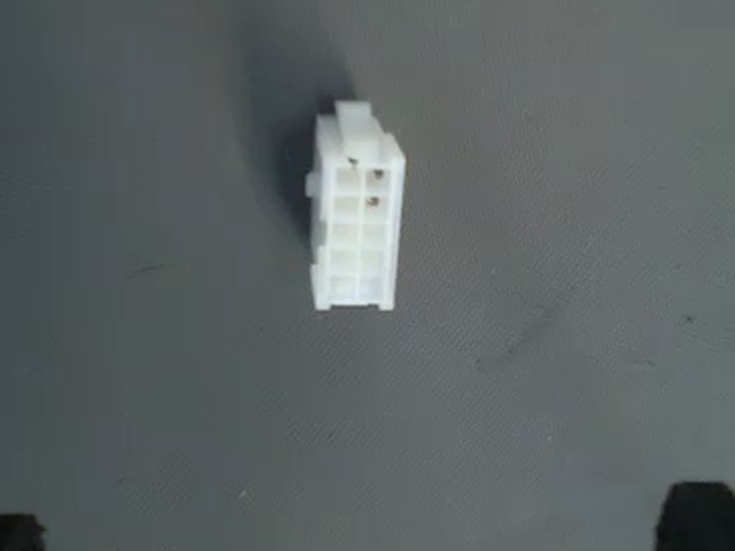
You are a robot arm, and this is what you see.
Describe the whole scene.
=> A white plastic connector-like block with two columns of square openings sits on a plain grey surface, casting a soft shadow. The surface has a few faint marks and specks. Two dark gripper tips show at the bottom corners.
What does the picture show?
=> A white plastic block with a grid of square openings lies on a grey surface, with dark gripper tips at the bottom corners.
Quick one: depth of the white terminal at (358, 212)? No need to be exact. Answer in a sentence.
=> Seen from the camera, the white terminal at (358, 212) lies at a depth of 179 millimetres.
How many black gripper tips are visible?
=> Two
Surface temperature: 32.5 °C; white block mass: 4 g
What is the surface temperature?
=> The surface temperature is 32.5 °C.
